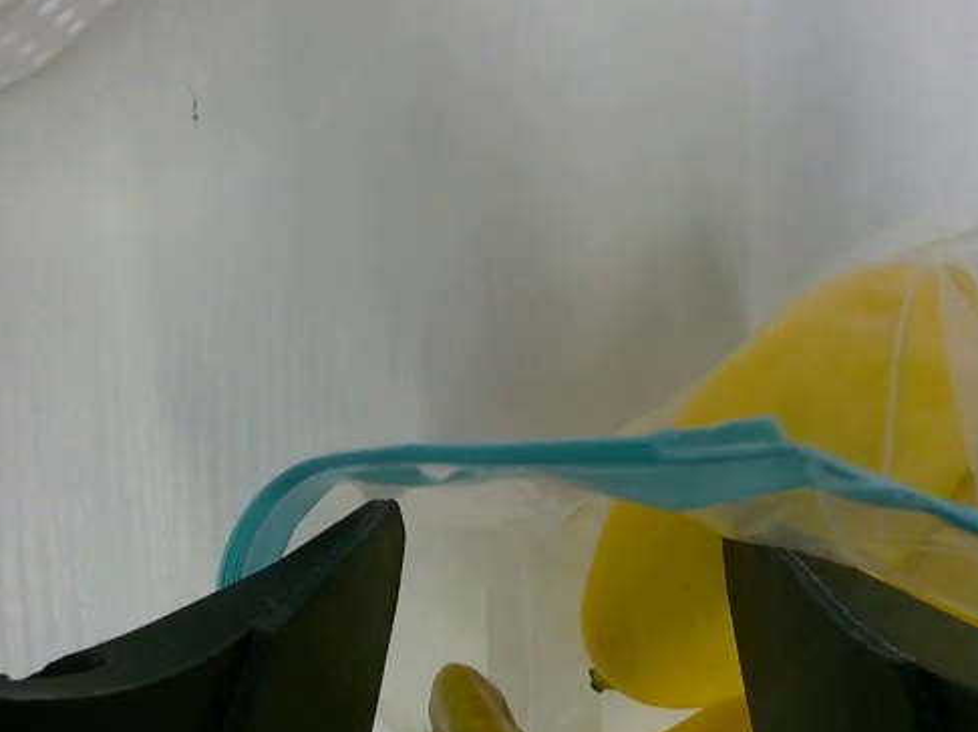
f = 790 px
Q: How far apart sideways are the gripper tips and the white perforated basket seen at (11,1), and in what direction in mm? Return JSON. Count right as positive.
A: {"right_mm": -108}
Q: How far does the camera sit from the white perforated basket in mm? Return JSON.
A: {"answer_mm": 152}
